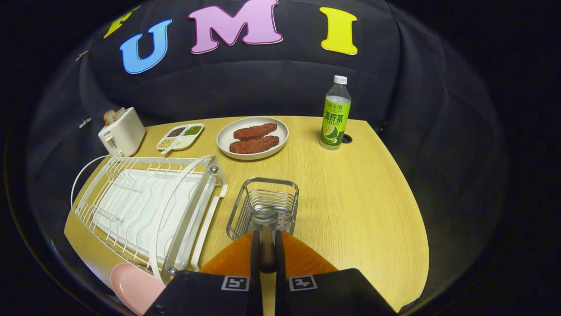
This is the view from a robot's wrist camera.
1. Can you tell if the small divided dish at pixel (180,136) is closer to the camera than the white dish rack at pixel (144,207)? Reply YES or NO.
NO
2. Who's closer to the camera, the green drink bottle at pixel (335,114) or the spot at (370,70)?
green drink bottle at pixel (335,114)
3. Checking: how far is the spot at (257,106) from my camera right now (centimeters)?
61.0
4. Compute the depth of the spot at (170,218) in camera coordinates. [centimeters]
23.6
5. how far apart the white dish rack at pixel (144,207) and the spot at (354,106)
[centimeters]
82.0
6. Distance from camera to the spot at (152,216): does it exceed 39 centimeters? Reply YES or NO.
NO
